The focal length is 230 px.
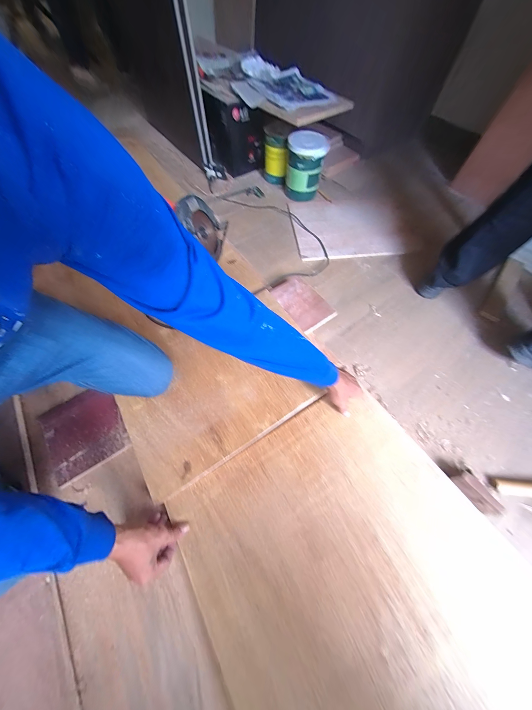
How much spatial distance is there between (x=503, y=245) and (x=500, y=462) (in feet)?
1.98

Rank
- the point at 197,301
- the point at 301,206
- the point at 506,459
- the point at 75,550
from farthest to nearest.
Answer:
the point at 301,206, the point at 506,459, the point at 75,550, the point at 197,301

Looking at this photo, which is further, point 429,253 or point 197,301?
point 429,253

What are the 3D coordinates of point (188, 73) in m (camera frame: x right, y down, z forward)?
(-0.311, -1.132, 0.926)

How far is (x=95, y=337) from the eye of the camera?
1.514 feet

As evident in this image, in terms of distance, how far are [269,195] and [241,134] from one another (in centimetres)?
28.9

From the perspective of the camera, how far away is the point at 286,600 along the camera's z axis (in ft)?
1.44

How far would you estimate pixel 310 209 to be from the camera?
110.1 centimetres

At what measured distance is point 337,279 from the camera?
917mm

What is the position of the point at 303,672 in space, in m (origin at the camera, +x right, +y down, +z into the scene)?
(0.065, 0.546, 0.397)

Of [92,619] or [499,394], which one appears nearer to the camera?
[92,619]

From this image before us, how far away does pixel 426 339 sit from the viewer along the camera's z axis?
30.85 inches

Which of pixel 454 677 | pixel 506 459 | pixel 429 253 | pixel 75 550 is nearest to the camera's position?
pixel 75 550

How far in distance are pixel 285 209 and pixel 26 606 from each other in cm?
143.2

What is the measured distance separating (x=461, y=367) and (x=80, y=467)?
110.1cm

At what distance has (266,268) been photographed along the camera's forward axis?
95.2 centimetres

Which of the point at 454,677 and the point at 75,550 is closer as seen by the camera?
the point at 75,550

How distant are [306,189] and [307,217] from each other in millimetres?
129

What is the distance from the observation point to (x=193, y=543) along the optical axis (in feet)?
1.57

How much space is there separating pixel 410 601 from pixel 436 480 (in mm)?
237

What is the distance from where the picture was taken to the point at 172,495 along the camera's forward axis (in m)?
0.51

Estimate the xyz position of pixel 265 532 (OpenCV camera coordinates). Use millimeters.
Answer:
(0, 377, 491)

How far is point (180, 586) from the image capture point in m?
0.46
